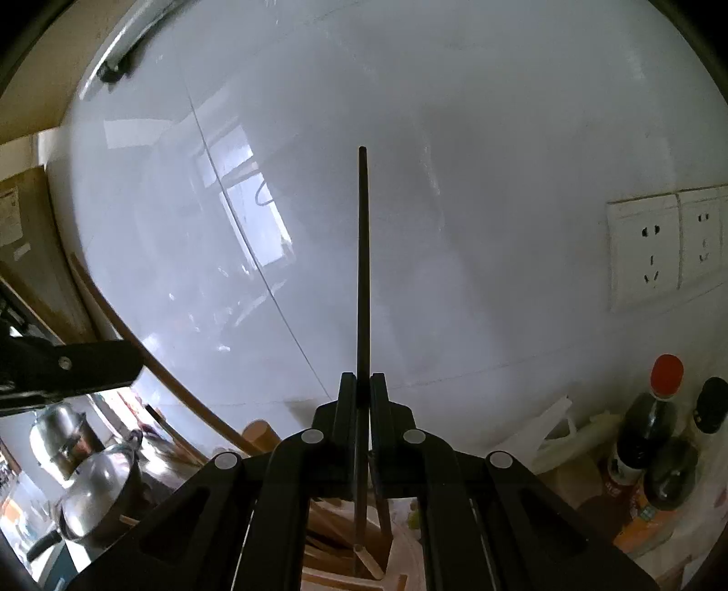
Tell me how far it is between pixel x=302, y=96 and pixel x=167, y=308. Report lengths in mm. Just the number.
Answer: 249
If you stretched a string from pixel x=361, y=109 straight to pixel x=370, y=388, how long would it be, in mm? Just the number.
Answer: 153
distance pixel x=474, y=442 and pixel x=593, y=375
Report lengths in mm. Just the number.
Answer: 127
